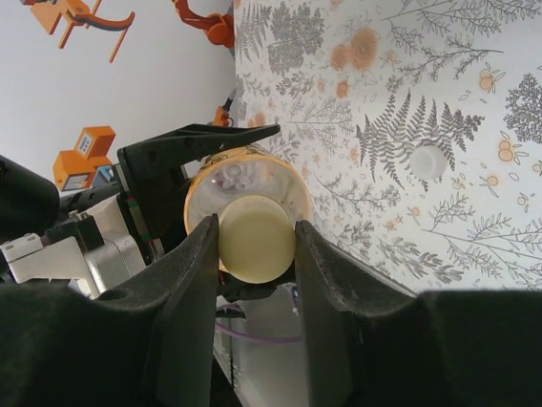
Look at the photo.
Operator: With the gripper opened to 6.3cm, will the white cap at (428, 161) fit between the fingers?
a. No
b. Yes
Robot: b.
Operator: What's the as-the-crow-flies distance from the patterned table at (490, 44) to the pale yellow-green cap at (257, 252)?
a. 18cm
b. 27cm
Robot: b.
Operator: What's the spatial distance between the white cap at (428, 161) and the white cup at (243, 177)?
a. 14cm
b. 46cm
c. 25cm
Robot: c.
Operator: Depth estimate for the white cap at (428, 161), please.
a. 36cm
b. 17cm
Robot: a.
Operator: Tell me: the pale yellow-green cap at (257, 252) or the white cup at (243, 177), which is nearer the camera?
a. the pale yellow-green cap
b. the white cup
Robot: a.
